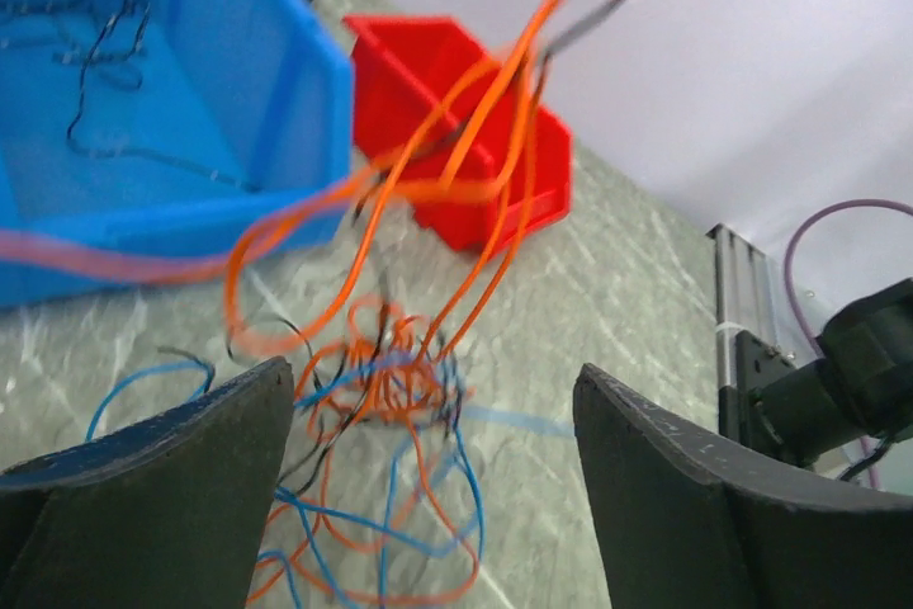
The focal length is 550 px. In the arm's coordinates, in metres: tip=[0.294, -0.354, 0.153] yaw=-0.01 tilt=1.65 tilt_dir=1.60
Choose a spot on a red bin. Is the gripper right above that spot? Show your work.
Red bin: pixel (417, 51)
Spot straight below the gripper: (308, 540)
Offset right in the picture ≈ -0.004 m
Offset up in the picture ≈ 0.345 m
Picture right, in the arm's axes = (cos(yaw), sin(yaw)) = (cos(-0.01), sin(-0.01)) = (1.000, -0.010)
Picture up, in the arm's axes = (-sin(yaw), cos(yaw)) = (0.010, 1.000)
Move = offset right × picture right + offset up × picture up = -0.004 × (1.000, -0.010) + 0.345 × (0.010, 1.000) = (-0.001, 0.345) m
New position = tip + move = (0.294, -0.354) + (-0.001, 0.345) = (0.293, -0.009) m
Distance to move = √((-0.001)² + 0.345²) = 0.345 m
Lined up (within 0.02 m)? 0.345 ≥ 0.02, so no
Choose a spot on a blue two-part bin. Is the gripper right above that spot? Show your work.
Blue two-part bin: pixel (237, 108)
Spot straight below the gripper: (308, 540)
Offset right in the picture ≈ -0.100 m
Offset up in the picture ≈ 0.218 m
Picture right, in the arm's axes = (cos(yaw), sin(yaw)) = (cos(-0.01), sin(-0.01)) = (1.000, -0.010)
Picture up, in the arm's axes = (-sin(yaw), cos(yaw)) = (0.010, 1.000)
Move = offset right × picture right + offset up × picture up = -0.100 × (1.000, -0.010) + 0.218 × (0.010, 1.000) = (-0.098, 0.219) m
New position = tip + move = (0.294, -0.354) + (-0.098, 0.219) = (0.196, -0.135) m
Distance to move = √((-0.098)² + 0.219²) = 0.240 m
Lined up (within 0.02 m)? 0.240 ≥ 0.02, so no
